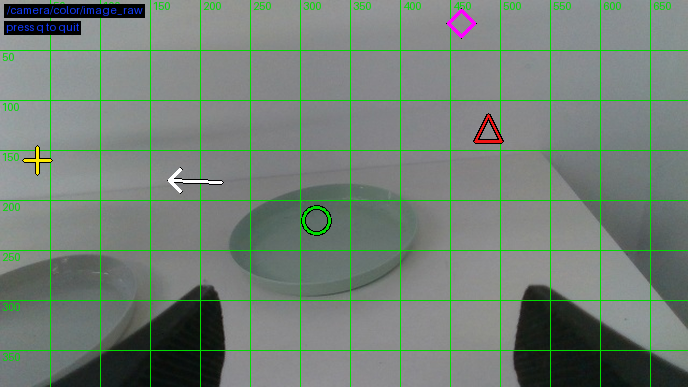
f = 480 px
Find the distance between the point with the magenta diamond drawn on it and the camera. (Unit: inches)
22 in.
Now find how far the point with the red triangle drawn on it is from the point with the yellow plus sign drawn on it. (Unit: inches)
23 in.
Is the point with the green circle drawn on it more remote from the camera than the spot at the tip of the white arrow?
Nope.
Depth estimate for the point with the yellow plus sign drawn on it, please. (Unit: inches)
26 in.
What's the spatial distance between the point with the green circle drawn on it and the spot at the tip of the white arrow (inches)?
10 in.
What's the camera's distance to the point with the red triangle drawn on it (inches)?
24 in.
